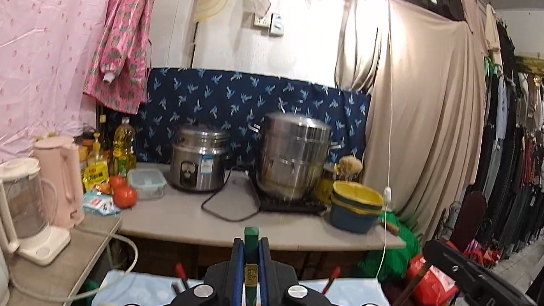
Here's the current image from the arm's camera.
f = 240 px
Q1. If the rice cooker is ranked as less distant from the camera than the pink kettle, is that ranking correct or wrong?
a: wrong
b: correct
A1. a

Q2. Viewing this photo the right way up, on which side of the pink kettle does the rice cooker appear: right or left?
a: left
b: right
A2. b

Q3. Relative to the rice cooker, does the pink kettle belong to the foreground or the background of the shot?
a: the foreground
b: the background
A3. a

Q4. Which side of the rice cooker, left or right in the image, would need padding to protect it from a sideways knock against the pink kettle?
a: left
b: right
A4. a

